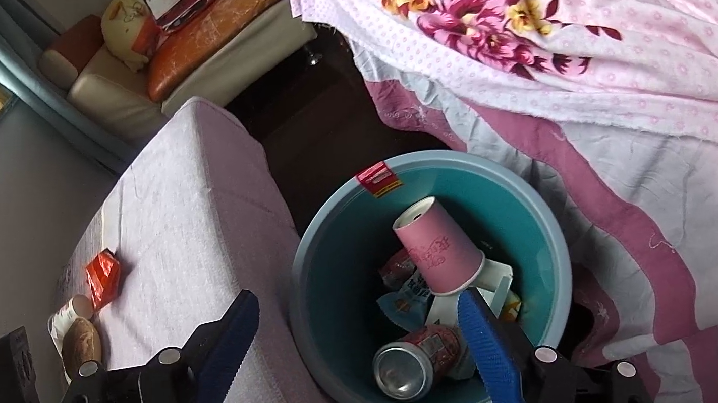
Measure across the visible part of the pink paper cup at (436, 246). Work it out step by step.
True size ~ 5.7 cm
Endpoints: (416, 265), (459, 227)
Size in pixels = sqrt((459 - 416)**2 + (265 - 227)**2) = 57 px
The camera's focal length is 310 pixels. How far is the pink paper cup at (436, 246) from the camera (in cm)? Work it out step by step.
Depth = focal length * true size / size in pixels = 310 * 5.7 / 57 = 31.0 cm
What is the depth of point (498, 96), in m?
0.217
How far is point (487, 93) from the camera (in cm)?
22.8
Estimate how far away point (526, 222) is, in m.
0.243
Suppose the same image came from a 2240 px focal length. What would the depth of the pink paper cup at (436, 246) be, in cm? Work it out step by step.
Depth = focal length * true size / size in pixels = 2240 * 5.7 / 57 = 224.0 cm
